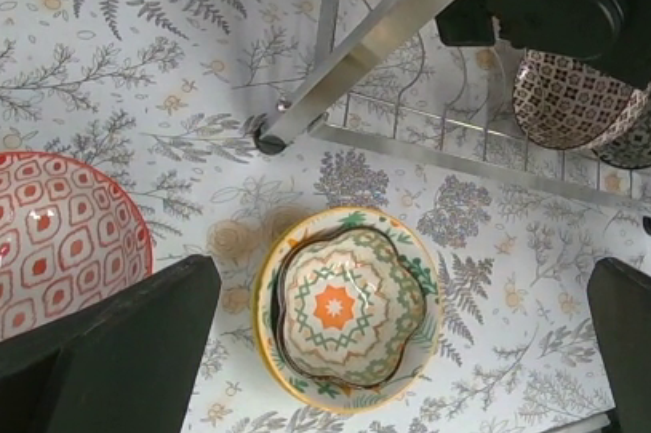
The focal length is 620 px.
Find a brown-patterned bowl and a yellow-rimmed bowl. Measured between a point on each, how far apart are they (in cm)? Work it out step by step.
Brown-patterned bowl: pixel (567, 104), depth ≈ 49.1 cm
Yellow-rimmed bowl: pixel (333, 397), depth ≈ 36.7 cm
Offset in the image plane ≈ 25.4 cm
Depth offset = 49.1 - 36.7 = 12.4 cm
Straight-line distance = √(offset in the image plane² + depth offset²) = √(25.4² + 12.4²) = 28.3 cm
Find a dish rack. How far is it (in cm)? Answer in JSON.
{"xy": [386, 90], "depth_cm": 49.7}
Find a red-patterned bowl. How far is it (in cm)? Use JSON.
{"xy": [16, 240], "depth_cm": 34.6}
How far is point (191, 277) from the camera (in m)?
0.130
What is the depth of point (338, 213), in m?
0.381
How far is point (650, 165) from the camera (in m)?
0.487
